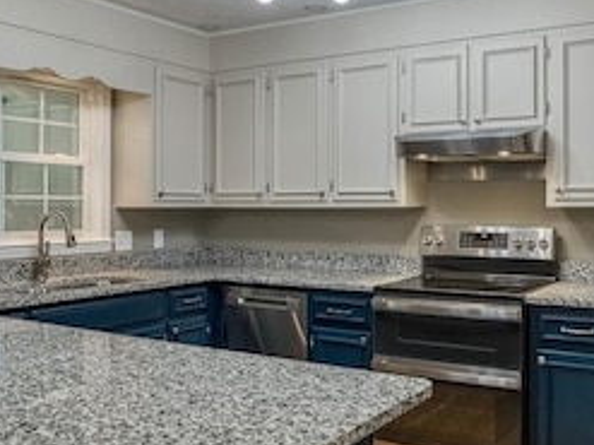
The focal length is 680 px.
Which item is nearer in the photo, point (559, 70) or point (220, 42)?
point (559, 70)

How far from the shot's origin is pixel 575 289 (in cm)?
314

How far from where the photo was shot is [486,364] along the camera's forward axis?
3011 millimetres

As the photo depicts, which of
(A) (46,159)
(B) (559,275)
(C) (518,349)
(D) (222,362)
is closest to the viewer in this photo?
(D) (222,362)

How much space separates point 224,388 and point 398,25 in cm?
278

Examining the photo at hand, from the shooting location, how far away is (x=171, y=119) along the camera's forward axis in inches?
167

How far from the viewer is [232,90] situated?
4403mm

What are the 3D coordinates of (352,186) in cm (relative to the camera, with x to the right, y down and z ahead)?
(33, -21, 390)

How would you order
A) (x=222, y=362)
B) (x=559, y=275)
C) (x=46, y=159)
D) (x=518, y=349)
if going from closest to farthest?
(x=222, y=362)
(x=518, y=349)
(x=559, y=275)
(x=46, y=159)

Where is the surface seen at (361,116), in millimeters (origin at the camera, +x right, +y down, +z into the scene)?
(385, -609, 3866)

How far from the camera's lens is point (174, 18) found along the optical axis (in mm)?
4188

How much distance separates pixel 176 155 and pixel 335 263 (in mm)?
1186

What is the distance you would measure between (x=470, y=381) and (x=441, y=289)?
440 millimetres

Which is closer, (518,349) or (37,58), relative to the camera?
(518,349)

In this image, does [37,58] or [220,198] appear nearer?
[37,58]

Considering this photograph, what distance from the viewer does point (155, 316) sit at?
363 centimetres

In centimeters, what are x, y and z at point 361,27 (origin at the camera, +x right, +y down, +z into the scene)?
(39, -112, 386)

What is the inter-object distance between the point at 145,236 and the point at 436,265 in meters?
1.87

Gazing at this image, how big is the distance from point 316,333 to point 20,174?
1.89 metres

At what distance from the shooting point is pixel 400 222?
4.02 meters

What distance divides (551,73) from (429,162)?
873 millimetres

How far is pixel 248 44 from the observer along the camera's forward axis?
4.33 metres

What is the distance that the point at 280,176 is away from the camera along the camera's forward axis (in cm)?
418
